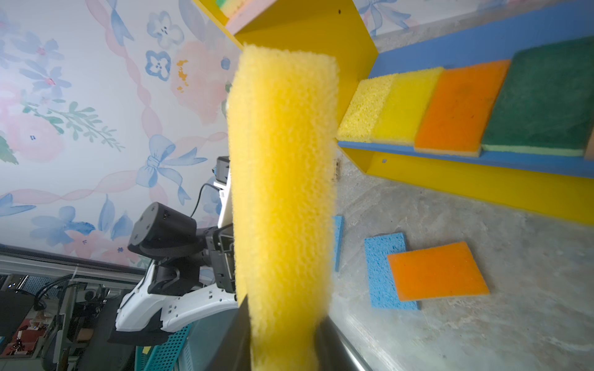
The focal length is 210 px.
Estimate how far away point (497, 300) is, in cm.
29.0
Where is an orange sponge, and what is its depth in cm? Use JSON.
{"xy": [438, 272], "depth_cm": 32.5}
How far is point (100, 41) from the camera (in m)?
0.436
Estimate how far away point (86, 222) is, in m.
0.541
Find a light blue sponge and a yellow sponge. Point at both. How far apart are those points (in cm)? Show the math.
Light blue sponge: at (382, 245), depth ~ 40.9 cm
Yellow sponge: at (368, 101), depth ~ 38.0 cm
Gap in the image plane ~ 25.9 cm
Depth gap = 40.9 - 38.0 = 2.9 cm
Total distance = sqrt(gap in the image plane**2 + depth gap**2) = sqrt(25.9**2 + 2.9**2) = 26.1 cm
